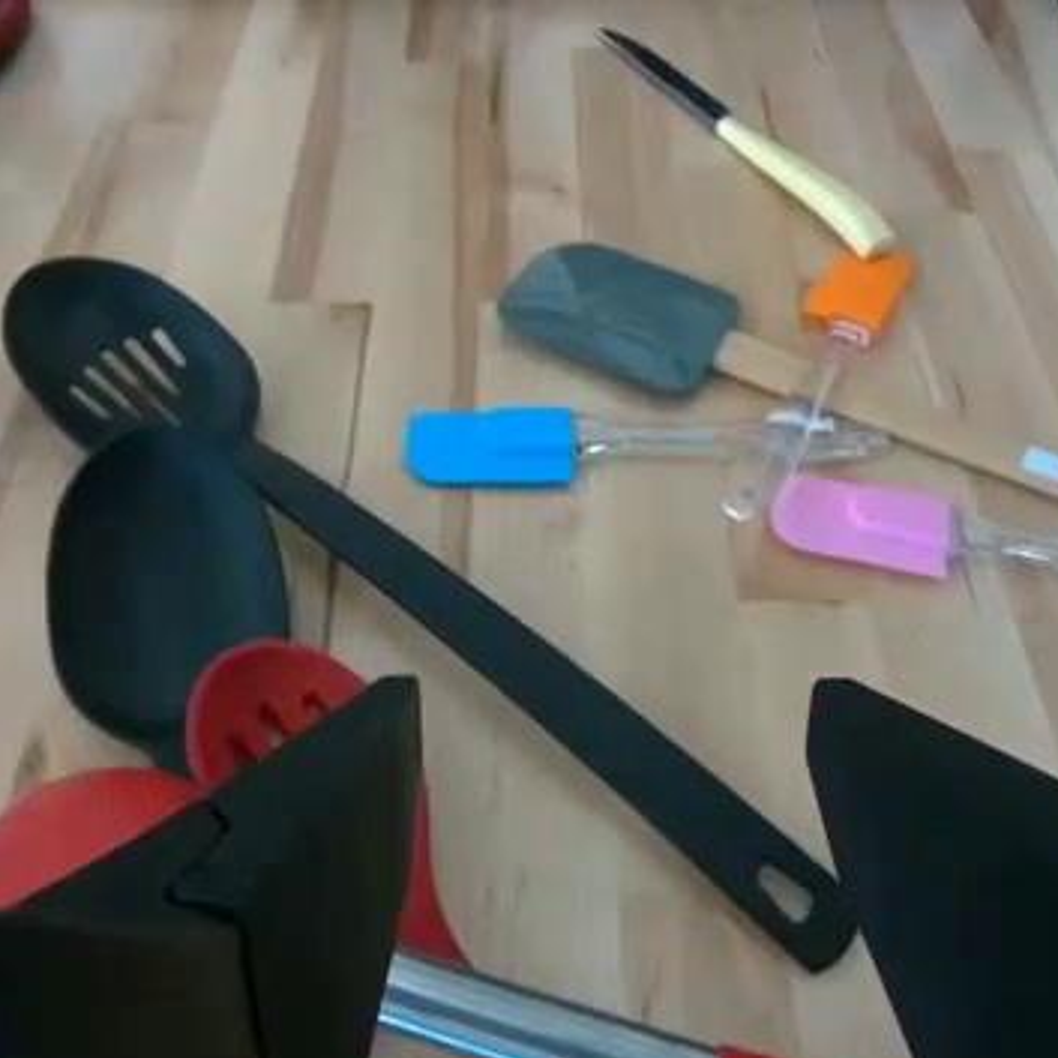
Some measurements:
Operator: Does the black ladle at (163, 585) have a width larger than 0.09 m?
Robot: No.
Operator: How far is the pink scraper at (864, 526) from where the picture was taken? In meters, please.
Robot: About 0.327 m.
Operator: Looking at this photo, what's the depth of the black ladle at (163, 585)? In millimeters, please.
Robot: About 295 mm.
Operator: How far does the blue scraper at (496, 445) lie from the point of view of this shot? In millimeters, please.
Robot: About 345 mm.
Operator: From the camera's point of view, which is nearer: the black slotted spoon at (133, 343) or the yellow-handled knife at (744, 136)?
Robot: The black slotted spoon.
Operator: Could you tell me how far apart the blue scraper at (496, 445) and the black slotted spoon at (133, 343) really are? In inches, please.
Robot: About 5.7 in.
